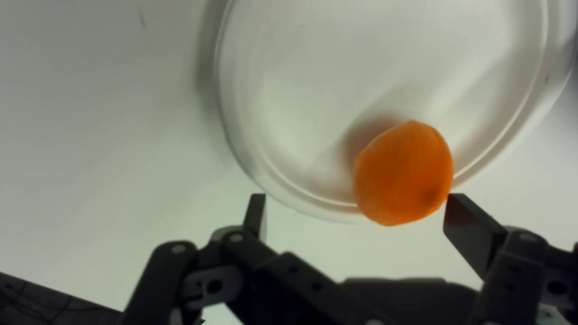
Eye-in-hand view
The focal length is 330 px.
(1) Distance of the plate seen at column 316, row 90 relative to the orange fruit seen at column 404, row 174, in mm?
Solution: 62 millimetres or so.
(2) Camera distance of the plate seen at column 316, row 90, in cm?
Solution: 17.3 centimetres from the camera.
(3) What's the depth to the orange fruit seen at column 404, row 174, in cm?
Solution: Roughly 16.6 centimetres.
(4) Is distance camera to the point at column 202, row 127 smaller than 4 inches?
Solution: No.
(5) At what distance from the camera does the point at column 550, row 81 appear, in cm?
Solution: 17.7 centimetres or so.
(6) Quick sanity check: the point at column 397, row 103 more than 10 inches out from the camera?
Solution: No.
